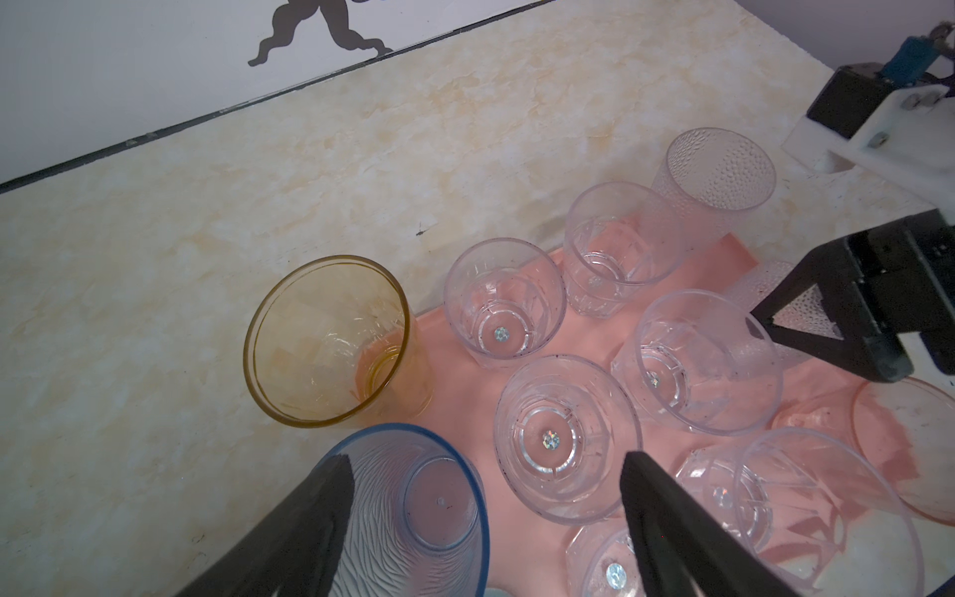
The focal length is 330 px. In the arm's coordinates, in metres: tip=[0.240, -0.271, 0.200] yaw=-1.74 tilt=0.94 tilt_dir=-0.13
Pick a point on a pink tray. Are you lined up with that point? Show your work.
Pink tray: pixel (528, 542)
Spot straight below the gripper: (492, 471)
Offset right in the image ≈ 0.025 m
Offset up in the image ≈ -0.042 m
Image right, in the arm's axes = (cos(yaw), sin(yaw)) = (cos(-1.74), sin(-1.74)) = (-0.168, -0.986)
Image up, in the arm's axes = (-sin(yaw), cos(yaw)) = (0.986, -0.168)
Move = offset right × image right + offset up × image up = 0.025 × (-0.168, -0.986) + (-0.042) × (0.986, -0.168) = (-0.046, -0.018) m
Target = tip + move = (0.240, -0.271) + (-0.046, -0.018) = (0.194, -0.289) m
Length of the move = √((-0.046)² + (-0.018)²) = 0.049 m
Lined up (within 0.02 m)? 0.049 ≥ 0.02, so no
